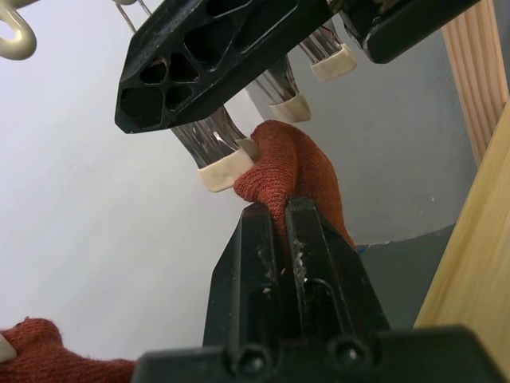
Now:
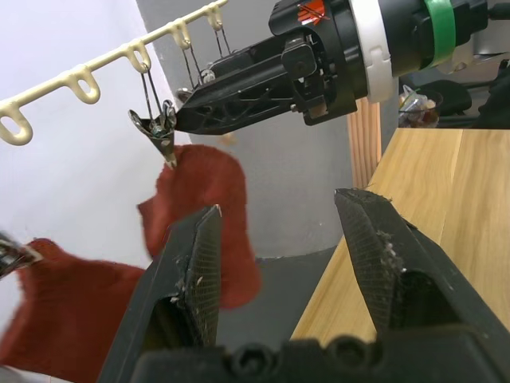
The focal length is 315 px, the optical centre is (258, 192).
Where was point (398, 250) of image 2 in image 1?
on the gripper
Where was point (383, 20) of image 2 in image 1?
out of view
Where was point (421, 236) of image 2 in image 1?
on the gripper
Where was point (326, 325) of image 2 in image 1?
hidden
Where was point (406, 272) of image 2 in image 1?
on the gripper
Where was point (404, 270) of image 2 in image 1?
on the gripper
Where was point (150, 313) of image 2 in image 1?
on the gripper
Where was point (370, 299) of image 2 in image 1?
on the gripper
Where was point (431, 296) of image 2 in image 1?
on the gripper
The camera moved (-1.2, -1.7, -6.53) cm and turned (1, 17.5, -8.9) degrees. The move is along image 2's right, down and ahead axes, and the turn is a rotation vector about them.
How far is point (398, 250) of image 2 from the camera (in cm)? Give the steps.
Same point in image 1: it moves with the camera, so can't triangulate
Depth by eye ≈ 6.8 cm
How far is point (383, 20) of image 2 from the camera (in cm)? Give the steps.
Same point in image 1: out of view, so can't triangulate
Depth by eye ≈ 14.0 cm
